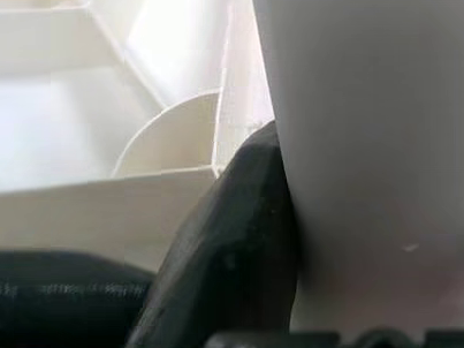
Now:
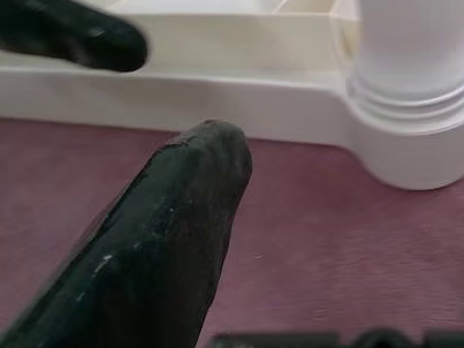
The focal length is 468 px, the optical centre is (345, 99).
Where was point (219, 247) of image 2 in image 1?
on the gripper
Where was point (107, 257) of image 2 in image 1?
on the gripper
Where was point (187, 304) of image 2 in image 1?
on the gripper
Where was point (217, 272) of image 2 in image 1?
on the gripper
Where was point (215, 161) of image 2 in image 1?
on the gripper
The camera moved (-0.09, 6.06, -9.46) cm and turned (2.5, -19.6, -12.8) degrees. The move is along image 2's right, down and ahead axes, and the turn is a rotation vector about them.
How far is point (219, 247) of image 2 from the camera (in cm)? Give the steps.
In image 1: it moves with the camera, so can't triangulate
Depth by eye ≈ 7.9 cm
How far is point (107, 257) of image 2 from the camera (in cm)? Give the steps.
In image 1: it moves with the camera, so can't triangulate
Depth by eye ≈ 5.7 cm
